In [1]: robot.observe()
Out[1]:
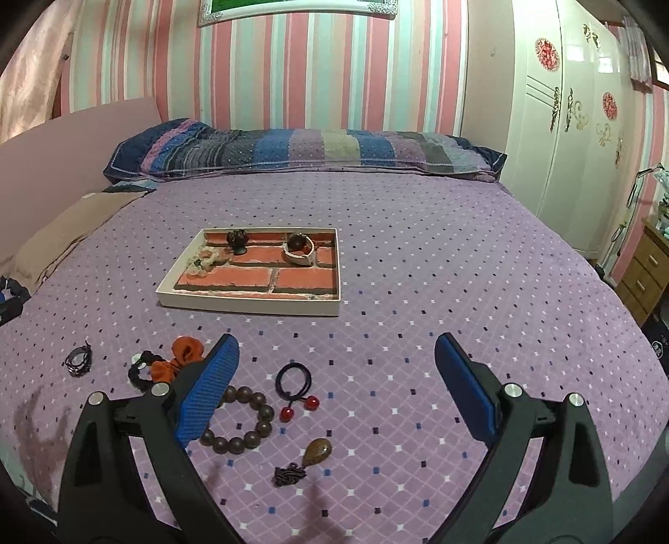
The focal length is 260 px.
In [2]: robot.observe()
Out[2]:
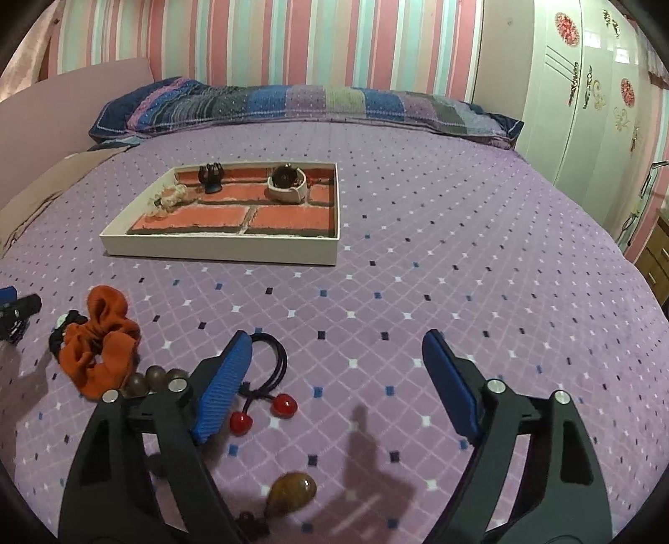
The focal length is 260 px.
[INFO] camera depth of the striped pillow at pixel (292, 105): 0.901m
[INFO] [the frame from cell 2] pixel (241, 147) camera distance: 0.619m
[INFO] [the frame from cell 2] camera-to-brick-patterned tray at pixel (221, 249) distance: 0.264m
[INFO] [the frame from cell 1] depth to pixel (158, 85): 1.269m
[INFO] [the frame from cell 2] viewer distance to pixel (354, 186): 0.449m
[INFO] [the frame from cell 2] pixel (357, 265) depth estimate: 0.286m
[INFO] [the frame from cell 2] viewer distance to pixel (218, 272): 0.261m
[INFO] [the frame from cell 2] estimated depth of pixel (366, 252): 0.306m
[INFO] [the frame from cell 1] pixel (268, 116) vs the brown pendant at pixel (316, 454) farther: Pixel (268, 116)
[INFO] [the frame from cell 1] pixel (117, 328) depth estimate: 0.338m
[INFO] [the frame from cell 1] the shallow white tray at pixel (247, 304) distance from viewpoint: 0.396m
